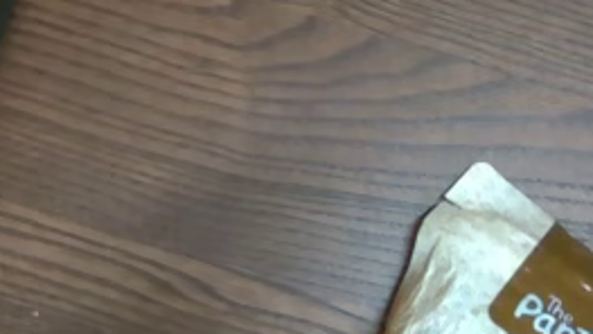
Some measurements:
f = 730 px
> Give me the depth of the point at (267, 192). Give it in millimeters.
328
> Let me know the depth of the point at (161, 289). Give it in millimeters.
321
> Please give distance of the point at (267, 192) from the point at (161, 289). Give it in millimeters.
63
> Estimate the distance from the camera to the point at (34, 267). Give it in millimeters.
323
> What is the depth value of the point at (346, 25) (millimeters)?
343
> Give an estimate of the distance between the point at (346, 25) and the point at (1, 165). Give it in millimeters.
167
